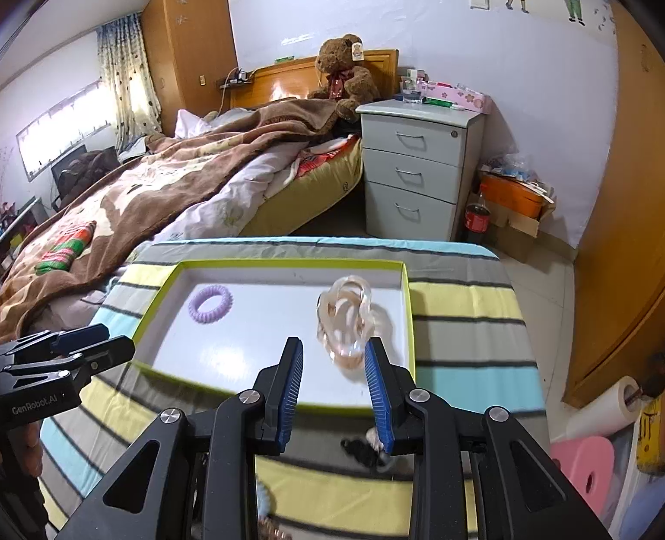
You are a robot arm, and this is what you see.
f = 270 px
<question>camera to the surface at (334, 159) distance pls
(in centimetres) Digits only.</question>
<answer>91.9</answer>
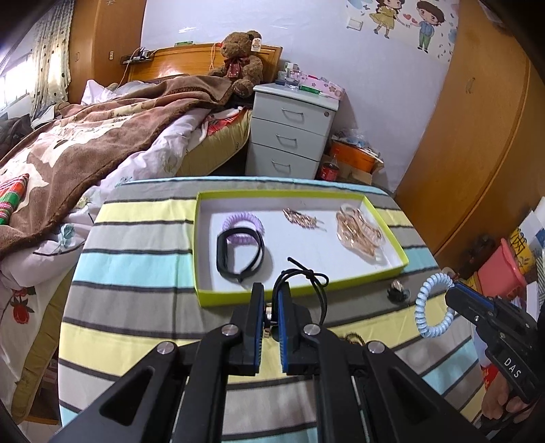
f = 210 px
<question>camera to the surface at (185, 77) distance pls
(in centimetres) Digits only.</question>
<answer>79.8</answer>
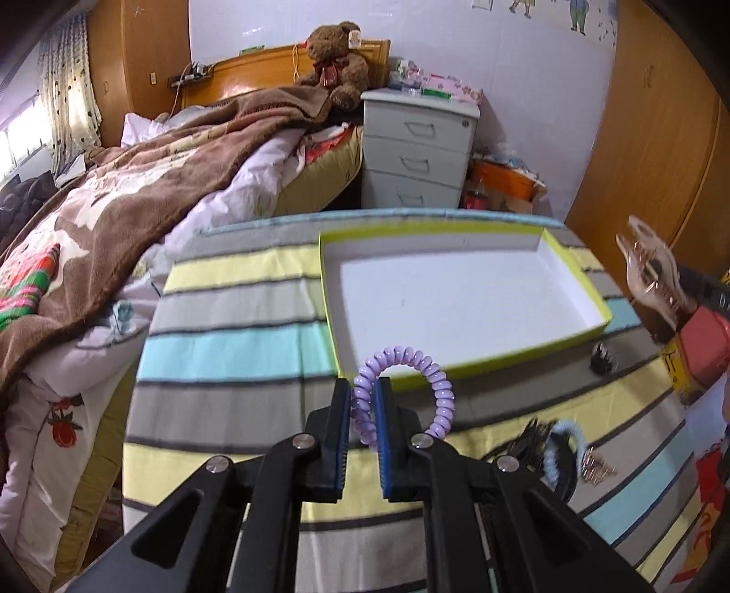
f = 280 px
<question>camera to the surface at (231, 186) distance pls
(in centimetres) Digits only.</question>
<answer>48.7</answer>
